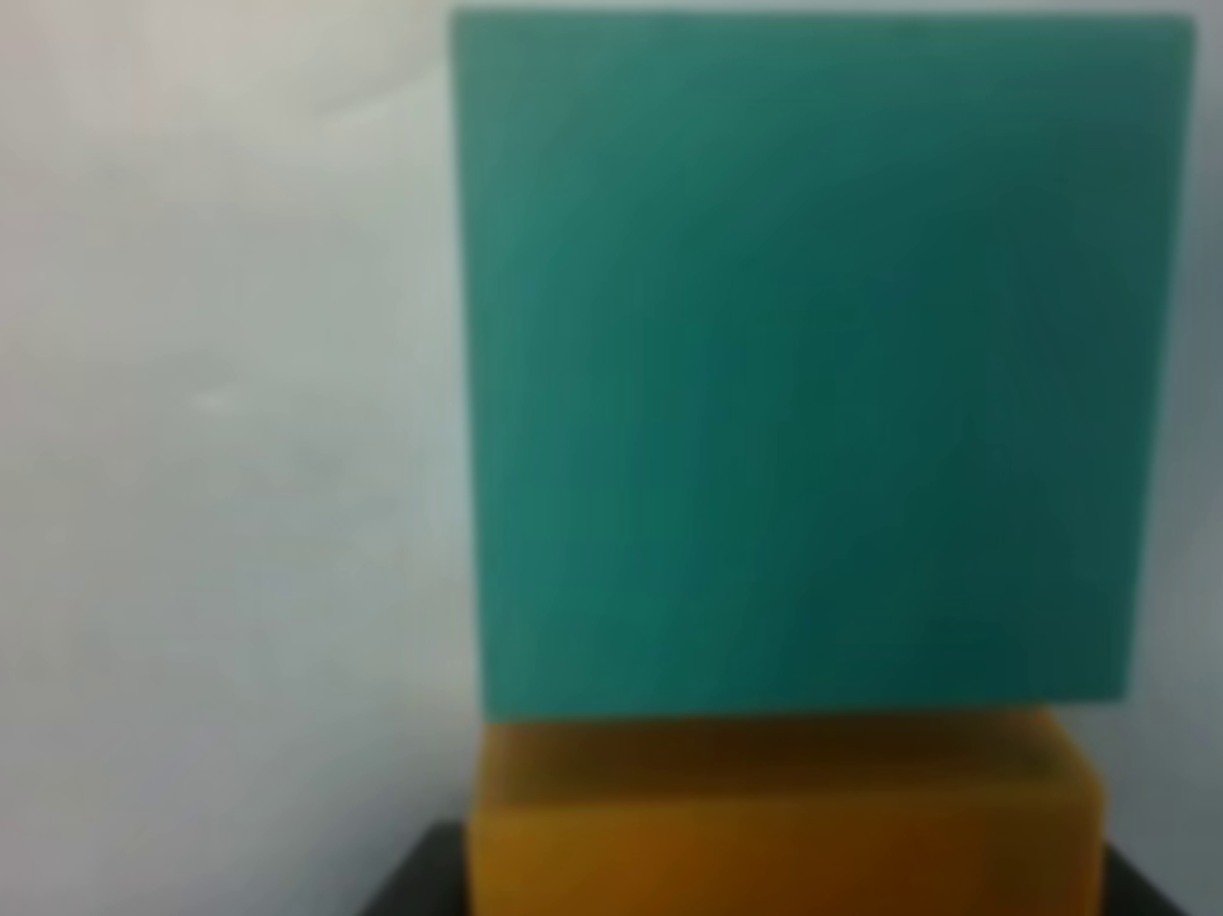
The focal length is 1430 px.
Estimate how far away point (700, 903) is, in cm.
9.6
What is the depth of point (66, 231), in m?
0.11
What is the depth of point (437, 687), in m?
0.12
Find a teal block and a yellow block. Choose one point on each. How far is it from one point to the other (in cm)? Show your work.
Teal block: at (818, 278), depth ≈ 8.4 cm
Yellow block: at (843, 910), depth ≈ 9.7 cm
Gap across the image ≈ 4.1 cm
Depth gap = 9.7 - 8.4 = 1.3 cm
Straight-line distance = √(gap across the image² + depth gap²) = √(4.1² + 1.3²) = 4.3 cm
